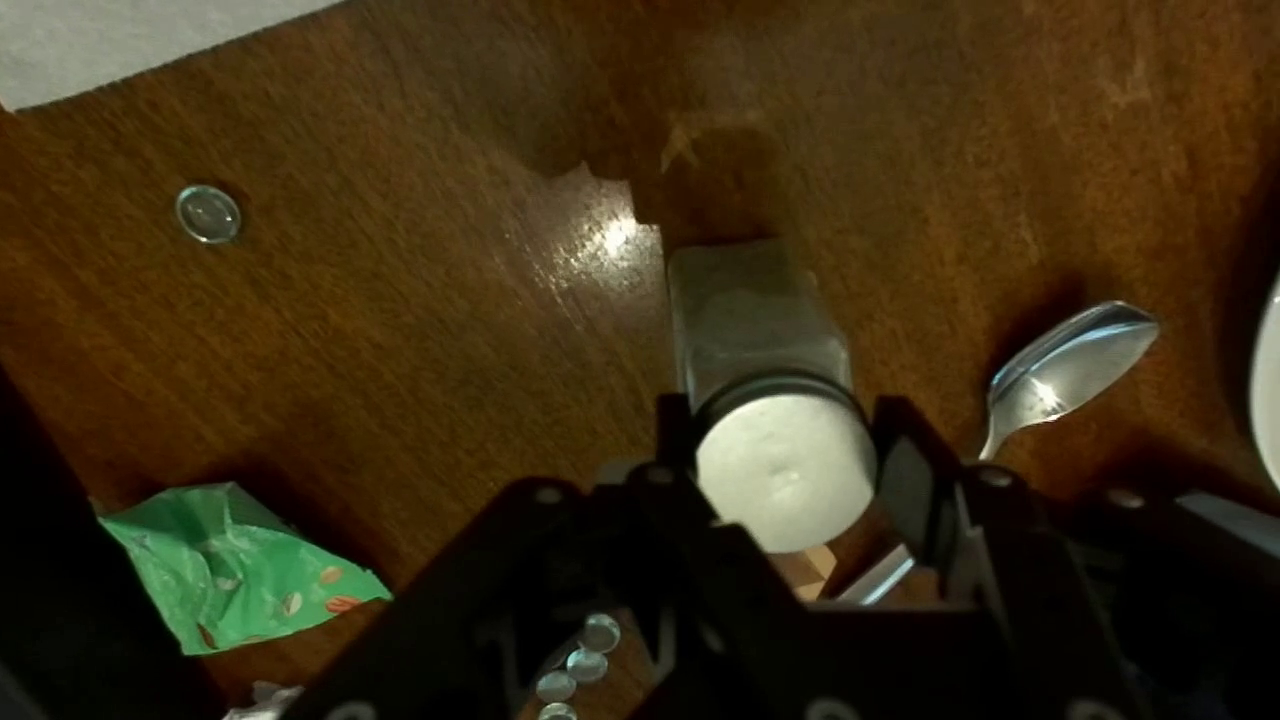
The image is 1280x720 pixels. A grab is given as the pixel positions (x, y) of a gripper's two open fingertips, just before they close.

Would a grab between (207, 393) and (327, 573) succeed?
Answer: No

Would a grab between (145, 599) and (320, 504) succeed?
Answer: No

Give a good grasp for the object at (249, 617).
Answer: [[220, 455], [324, 626]]

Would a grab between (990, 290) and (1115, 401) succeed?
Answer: Yes

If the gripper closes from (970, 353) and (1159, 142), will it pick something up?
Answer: No

